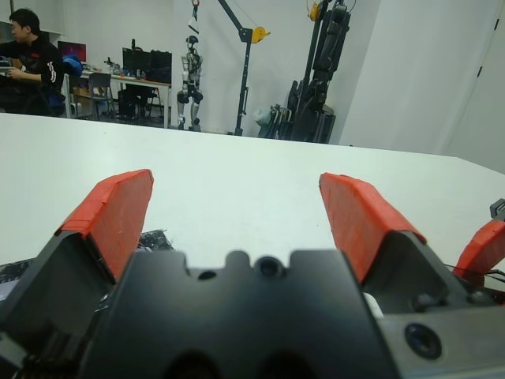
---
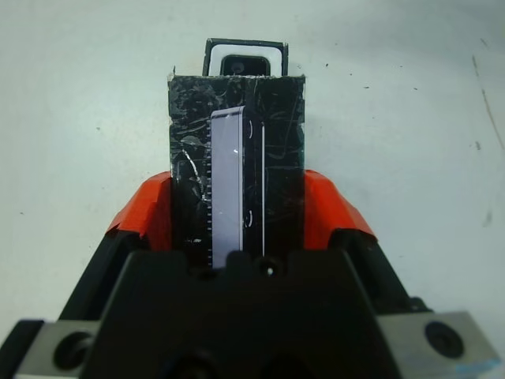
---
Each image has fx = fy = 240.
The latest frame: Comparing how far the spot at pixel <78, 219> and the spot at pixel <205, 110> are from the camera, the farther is the spot at pixel <78, 219>.
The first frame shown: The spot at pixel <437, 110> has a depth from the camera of 1.96 m.
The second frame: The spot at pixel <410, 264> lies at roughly 0.16 m from the camera.
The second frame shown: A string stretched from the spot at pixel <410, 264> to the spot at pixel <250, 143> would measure 0.14 m.
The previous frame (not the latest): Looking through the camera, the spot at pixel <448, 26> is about 1.72 m away.
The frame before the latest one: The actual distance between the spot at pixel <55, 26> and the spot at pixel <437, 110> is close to 4.78 m.
